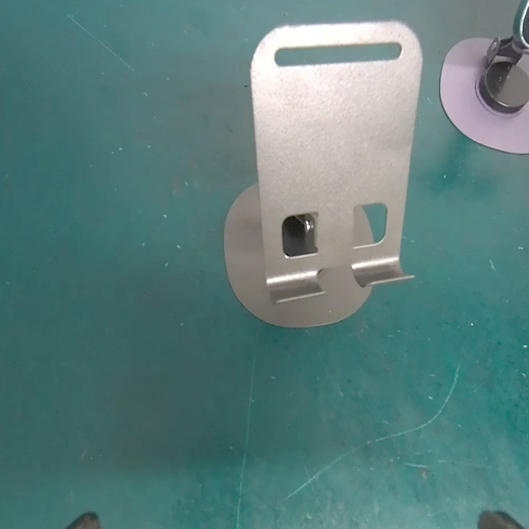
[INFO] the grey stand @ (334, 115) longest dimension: 12.1 centimetres
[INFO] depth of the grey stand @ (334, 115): 13.0 centimetres
